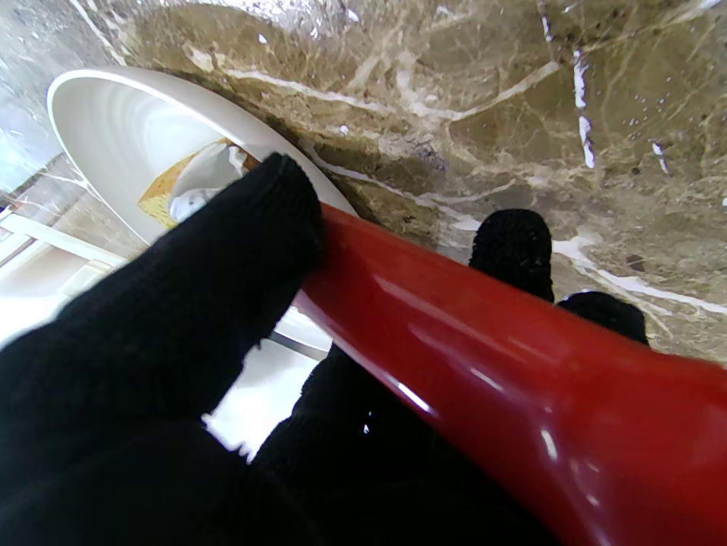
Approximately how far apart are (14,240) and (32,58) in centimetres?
76.1

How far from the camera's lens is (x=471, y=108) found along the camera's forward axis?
15.5 centimetres

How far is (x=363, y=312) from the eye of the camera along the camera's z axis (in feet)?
0.32

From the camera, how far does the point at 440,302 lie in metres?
0.09

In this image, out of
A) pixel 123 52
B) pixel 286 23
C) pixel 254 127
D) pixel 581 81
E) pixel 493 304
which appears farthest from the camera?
pixel 123 52

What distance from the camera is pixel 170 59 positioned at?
21.5cm

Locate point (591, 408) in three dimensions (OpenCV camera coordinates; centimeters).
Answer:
(3.7, 2.2, 6.7)

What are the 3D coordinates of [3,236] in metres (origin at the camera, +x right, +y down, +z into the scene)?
(-0.762, -0.076, 0.867)

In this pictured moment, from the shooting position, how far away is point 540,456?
69 millimetres

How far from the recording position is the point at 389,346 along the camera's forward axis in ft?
0.30

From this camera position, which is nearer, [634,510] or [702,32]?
[634,510]

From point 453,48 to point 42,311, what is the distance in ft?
2.75

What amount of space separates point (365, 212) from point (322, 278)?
5.51 inches

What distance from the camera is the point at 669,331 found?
19.8 centimetres

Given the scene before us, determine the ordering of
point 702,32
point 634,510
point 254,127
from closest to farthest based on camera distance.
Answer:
1. point 634,510
2. point 702,32
3. point 254,127

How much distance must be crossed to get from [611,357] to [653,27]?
0.312 feet

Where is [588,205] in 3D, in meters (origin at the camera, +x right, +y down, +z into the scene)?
(0.089, -0.026, 0.164)

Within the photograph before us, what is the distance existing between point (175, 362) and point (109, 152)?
0.28 m

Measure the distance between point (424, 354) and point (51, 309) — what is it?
2.751 ft

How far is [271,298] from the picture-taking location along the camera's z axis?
0.08m

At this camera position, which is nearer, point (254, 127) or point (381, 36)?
point (381, 36)

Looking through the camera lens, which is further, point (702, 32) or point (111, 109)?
point (111, 109)

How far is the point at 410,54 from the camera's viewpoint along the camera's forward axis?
15.0 cm
